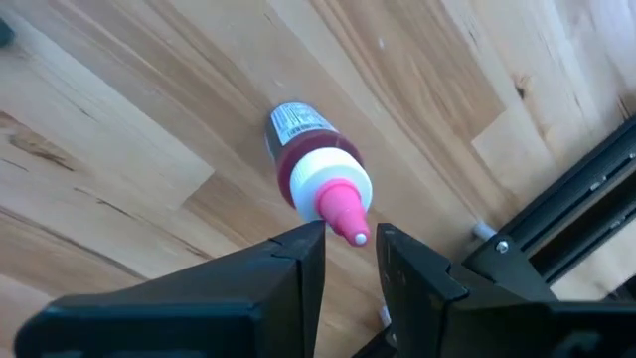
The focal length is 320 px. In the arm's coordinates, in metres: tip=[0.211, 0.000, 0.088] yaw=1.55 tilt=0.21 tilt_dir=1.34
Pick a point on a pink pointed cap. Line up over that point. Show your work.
Pink pointed cap: pixel (341, 210)
Where the gripper would land: (309, 146)
Error right in the image ≈ -0.006 m (measured parallel to the ground, though from here the point appears right of the landing spot)
Error up in the image ≈ 0.011 m (measured parallel to the ground, though from here the point appears below the landing spot)
Image right, in the arm's axes = (cos(yaw), sin(yaw)) = (cos(1.55), sin(1.55)) = (0.021, 1.000)
Image up, in the arm's axes = (-sin(yaw), cos(yaw)) = (-1.000, 0.021)
Move = error right · image right + error up · image up = -0.006 · (0.021, 1.000) + 0.011 · (-1.000, 0.021) = (-0.011, -0.006) m
Goal = tip + move = (0.211, 0.000) + (-0.011, -0.006) = (0.200, -0.006) m
Length of the move = √((-0.011)² + (-0.006)²) = 0.013 m
Lined up before the move (within 0.02 m)? 0.013 < 0.02, so yes
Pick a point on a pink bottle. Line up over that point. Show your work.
Pink bottle: pixel (323, 178)
Where the gripper would land: (309, 146)
Error right in the image ≈ -0.009 m (measured parallel to the ground, though from here the point appears right of the landing spot)
Error up in the image ≈ 0.016 m (measured parallel to the ground, though from here the point appears below the landing spot)
Image right, in the arm's axes = (cos(yaw), sin(yaw)) = (cos(1.55), sin(1.55)) = (0.021, 1.000)
Image up, in the arm's axes = (-sin(yaw), cos(yaw)) = (-1.000, 0.021)
Move = error right · image right + error up · image up = -0.009 · (0.021, 1.000) + 0.016 · (-1.000, 0.021) = (-0.016, -0.009) m
Goal = tip + move = (0.211, 0.000) + (-0.016, -0.009) = (0.195, -0.009) m
Length of the move = √((-0.016)² + (-0.009)²) = 0.018 m
Lined up before the move (within 0.02 m)? 0.018 < 0.02, so yes
